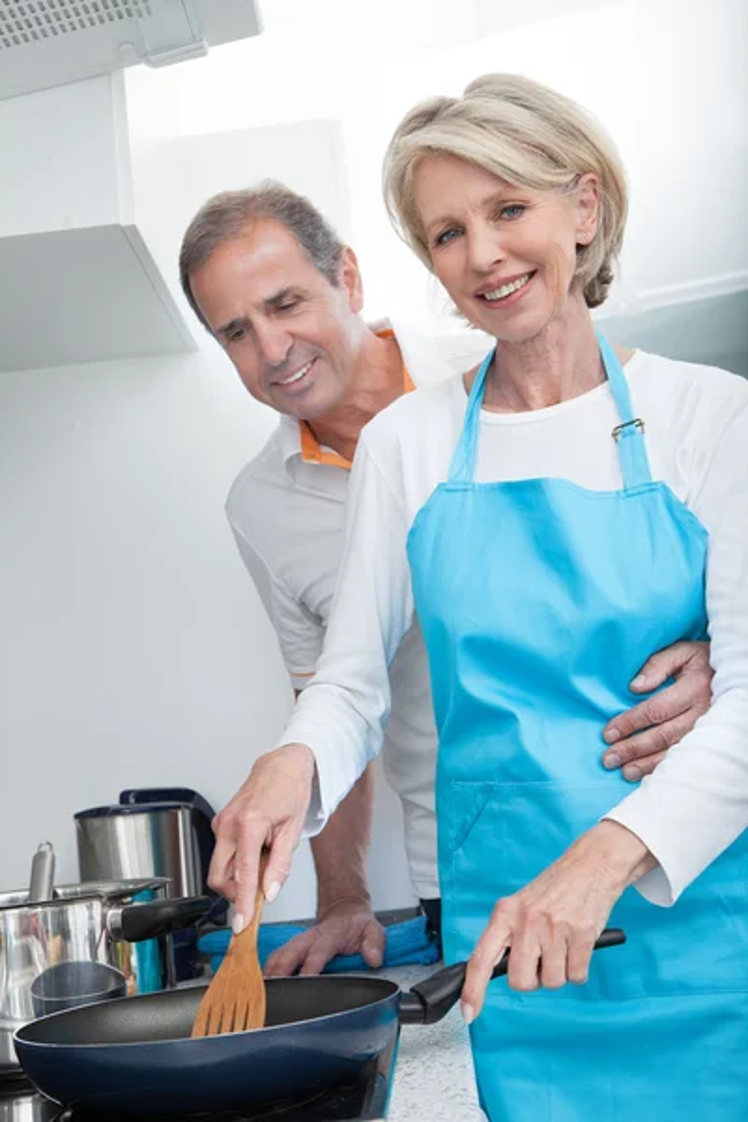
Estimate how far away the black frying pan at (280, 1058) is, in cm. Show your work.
Opposite edges: (15, 1035), (462, 997)
Actual size ≈ 23.8 cm
Apparent size = √((462 − 15)² + (1035 − 997)²) = 449 px
Focal length ≈ 1340 px
Depth = focal length × actual size ÷ apparent size = 1340 × 23.8 ÷ 449 = 71.0 cm
